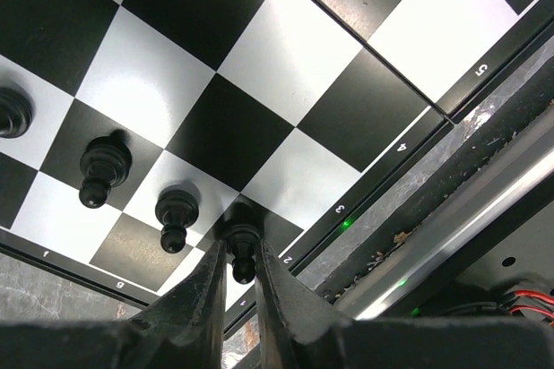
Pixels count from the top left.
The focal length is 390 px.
If a left-to-right scan line sweeps across the photo, does it pass the gripper after or before the black pawn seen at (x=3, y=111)? Answer: After
If someone blew on the black pawn from the side facing the middle of the photo, which way would it drift in the image, left or right? Answer: Left
